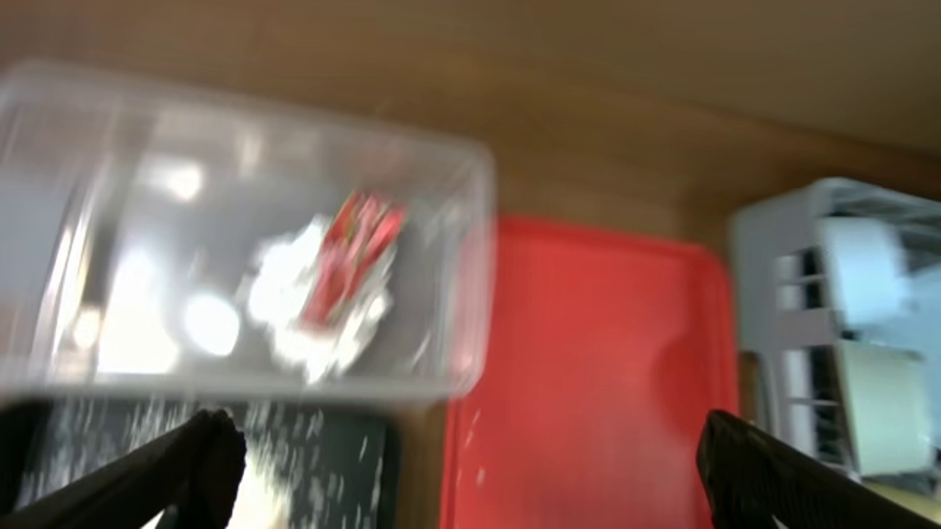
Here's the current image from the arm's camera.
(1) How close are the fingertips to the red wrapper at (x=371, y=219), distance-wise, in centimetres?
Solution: approximately 33.5 cm
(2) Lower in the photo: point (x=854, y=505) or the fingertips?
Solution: point (x=854, y=505)
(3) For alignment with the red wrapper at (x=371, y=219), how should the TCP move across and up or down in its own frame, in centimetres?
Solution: left 8.6 cm / down 7.3 cm
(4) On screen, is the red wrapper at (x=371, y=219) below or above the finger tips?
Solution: above
